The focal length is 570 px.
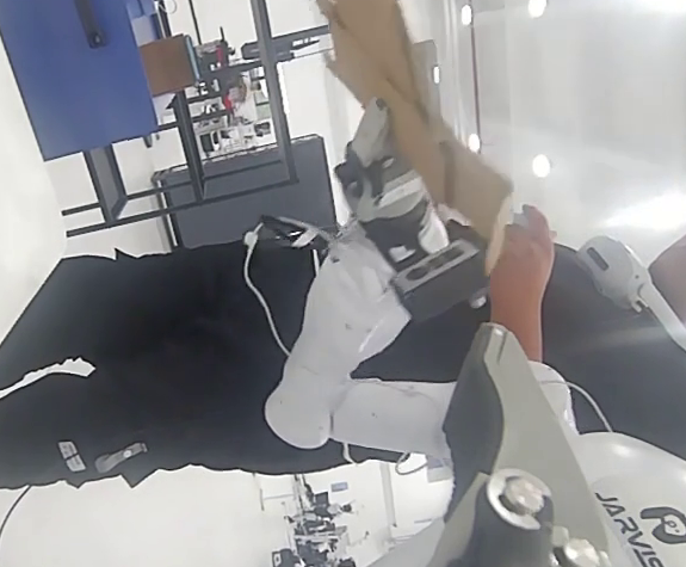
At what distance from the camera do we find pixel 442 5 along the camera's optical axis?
7533mm

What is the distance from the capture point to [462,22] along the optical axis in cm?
735.3

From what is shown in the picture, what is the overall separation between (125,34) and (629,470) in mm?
761

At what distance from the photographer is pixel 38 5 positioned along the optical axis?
0.692 meters

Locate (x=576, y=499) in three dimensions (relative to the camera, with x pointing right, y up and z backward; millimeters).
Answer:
(37, -35, -101)

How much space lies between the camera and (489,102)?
722.0cm

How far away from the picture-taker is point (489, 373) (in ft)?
0.392

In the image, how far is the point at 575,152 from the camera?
6.404 metres

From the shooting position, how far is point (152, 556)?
293.4 cm

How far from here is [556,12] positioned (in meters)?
6.401

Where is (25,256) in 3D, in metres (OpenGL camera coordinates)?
(-0.348, 0.033, -0.581)

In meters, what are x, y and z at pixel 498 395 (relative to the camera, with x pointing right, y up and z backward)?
(0.028, -0.021, -0.115)

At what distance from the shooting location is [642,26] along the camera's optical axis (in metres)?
5.720
